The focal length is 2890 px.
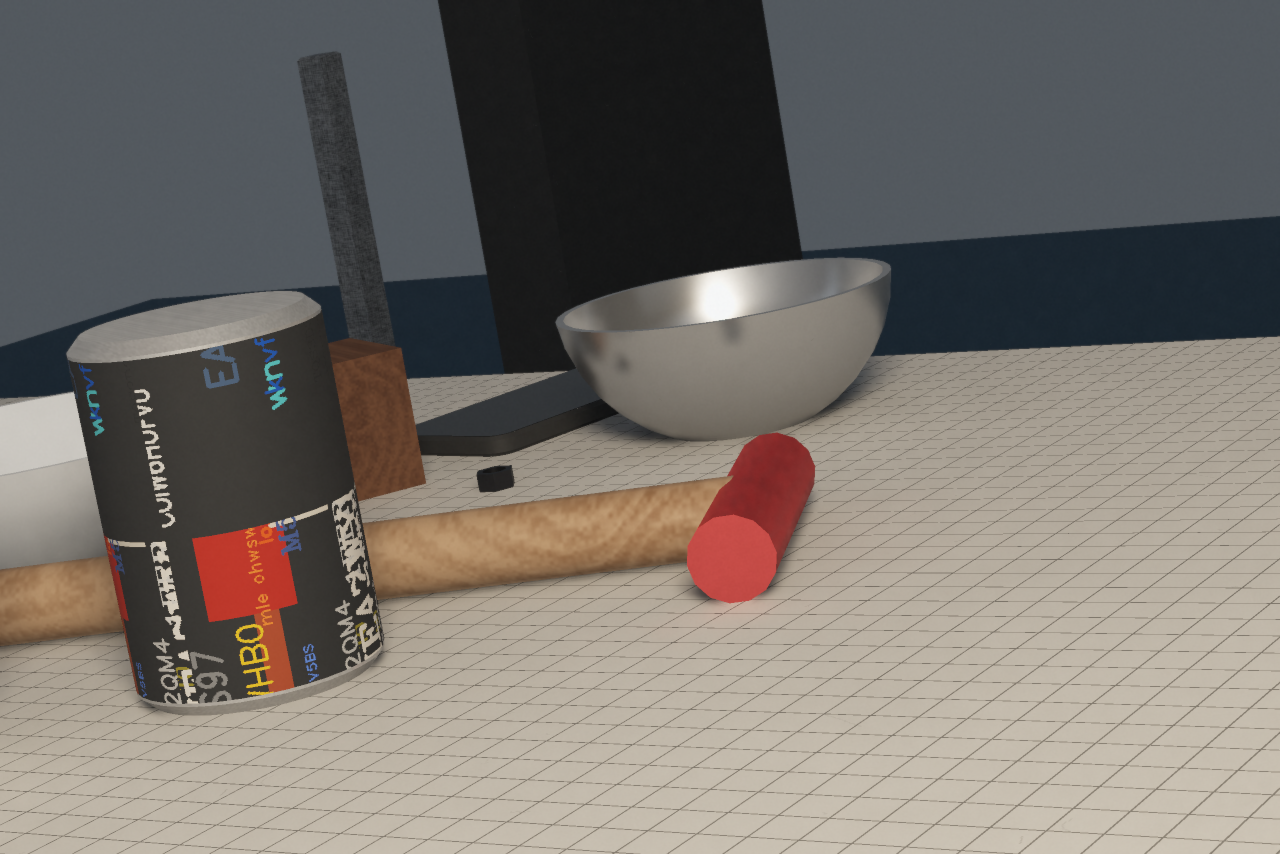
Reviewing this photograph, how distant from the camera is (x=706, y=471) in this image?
103.7 cm

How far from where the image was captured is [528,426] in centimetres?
113.6

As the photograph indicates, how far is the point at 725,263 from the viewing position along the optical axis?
3642 mm

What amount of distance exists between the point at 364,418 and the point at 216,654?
27.8cm

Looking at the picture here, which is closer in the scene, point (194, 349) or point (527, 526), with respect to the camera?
point (194, 349)

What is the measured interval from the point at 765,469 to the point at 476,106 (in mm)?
2513

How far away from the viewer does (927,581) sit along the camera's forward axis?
83.8 cm

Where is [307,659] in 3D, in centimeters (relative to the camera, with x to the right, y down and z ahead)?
(-9.4, 6.6, 82.1)

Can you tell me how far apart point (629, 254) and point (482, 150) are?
224 mm

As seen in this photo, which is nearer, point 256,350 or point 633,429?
point 256,350

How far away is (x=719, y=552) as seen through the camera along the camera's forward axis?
0.848 m

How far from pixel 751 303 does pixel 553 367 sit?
2253 millimetres

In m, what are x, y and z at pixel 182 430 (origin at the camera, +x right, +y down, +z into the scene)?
(-0.127, 0.001, 0.803)

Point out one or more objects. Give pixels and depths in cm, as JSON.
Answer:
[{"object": "can", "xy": [227, 502], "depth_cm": 80.8}, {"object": "bowl", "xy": [732, 355], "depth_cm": 104.4}]

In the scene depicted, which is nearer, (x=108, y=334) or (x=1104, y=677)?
(x=1104, y=677)

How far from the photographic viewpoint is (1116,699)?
701 millimetres

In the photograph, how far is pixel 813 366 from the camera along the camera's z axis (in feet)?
3.471

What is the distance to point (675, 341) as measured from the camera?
3.427ft
